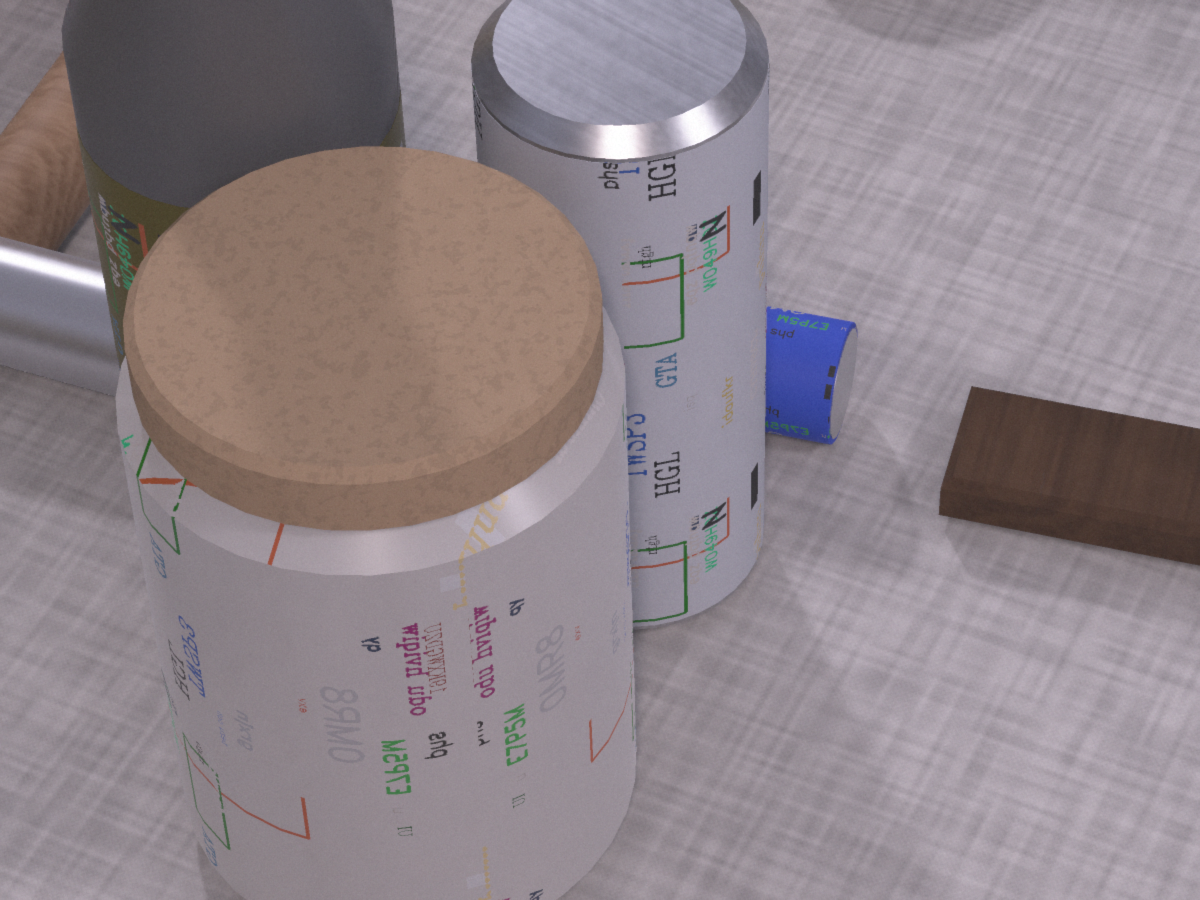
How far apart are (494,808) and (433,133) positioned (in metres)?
0.231

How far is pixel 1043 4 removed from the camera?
0.838 meters

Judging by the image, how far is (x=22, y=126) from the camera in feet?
2.558

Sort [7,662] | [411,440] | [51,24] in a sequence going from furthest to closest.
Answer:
[51,24] > [7,662] > [411,440]

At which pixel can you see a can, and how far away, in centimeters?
(663,246), 62.9 centimeters

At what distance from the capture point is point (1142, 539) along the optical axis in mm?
714

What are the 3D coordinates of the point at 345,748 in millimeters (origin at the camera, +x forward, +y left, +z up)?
(608, 44, -51)

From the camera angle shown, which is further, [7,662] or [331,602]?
[7,662]

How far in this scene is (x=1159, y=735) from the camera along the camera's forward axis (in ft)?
2.256

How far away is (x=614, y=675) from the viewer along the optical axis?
0.636 m

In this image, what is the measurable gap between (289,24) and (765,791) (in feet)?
0.581

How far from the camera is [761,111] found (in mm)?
627

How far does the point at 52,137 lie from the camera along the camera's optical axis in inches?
30.61

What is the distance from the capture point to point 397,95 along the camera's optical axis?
25.38 inches

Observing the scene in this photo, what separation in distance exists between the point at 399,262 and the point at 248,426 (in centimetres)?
4.4

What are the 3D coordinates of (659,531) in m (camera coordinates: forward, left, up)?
(0.683, -0.011, -0.016)

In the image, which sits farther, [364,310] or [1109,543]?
[1109,543]

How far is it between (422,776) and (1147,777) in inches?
5.96
